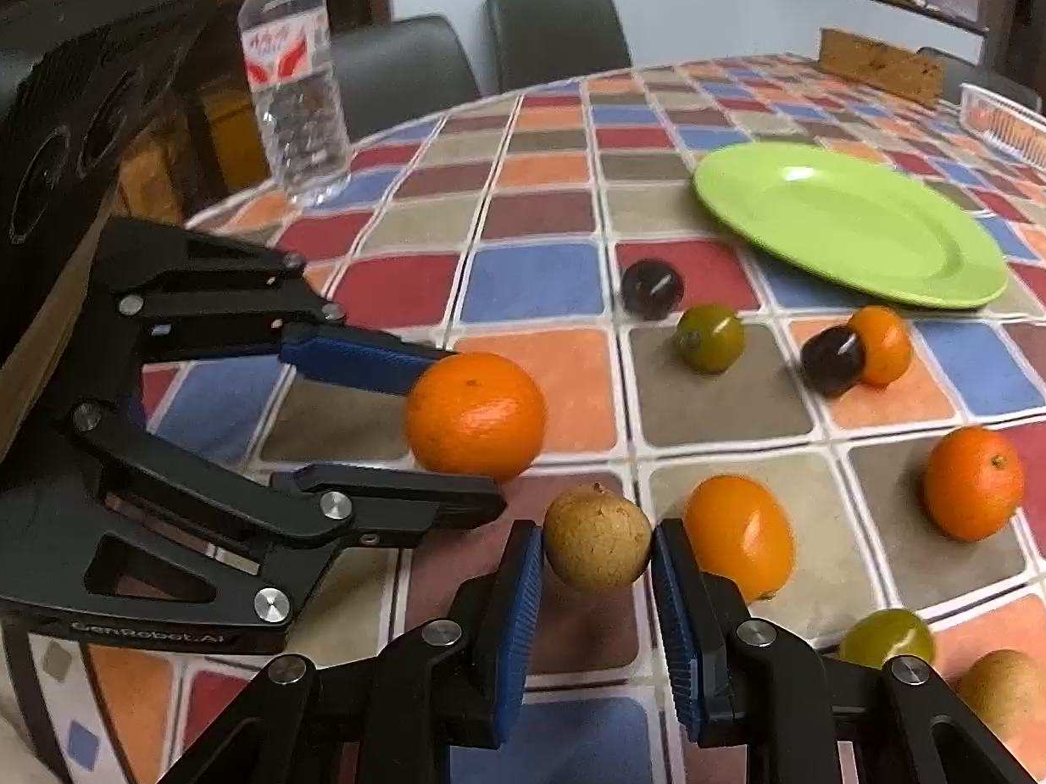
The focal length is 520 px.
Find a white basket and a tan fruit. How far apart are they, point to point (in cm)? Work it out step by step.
White basket: pixel (992, 117), depth ≈ 56.3 cm
Tan fruit: pixel (596, 537), depth ≈ 10.7 cm
Difference across the image ≈ 78.1 cm
Depth difference = 56.3 − 10.7 = 45.6 cm
Straight-line distance = √(difference across the image² + depth difference²) = √(78.1² + 45.6²) = 90.4 cm
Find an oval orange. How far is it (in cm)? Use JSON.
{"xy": [737, 526], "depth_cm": 13.1}
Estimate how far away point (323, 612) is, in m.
0.135
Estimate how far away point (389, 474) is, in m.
0.112
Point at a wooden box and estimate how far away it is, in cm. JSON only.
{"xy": [907, 75], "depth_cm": 70.7}
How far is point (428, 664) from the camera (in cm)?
6.8
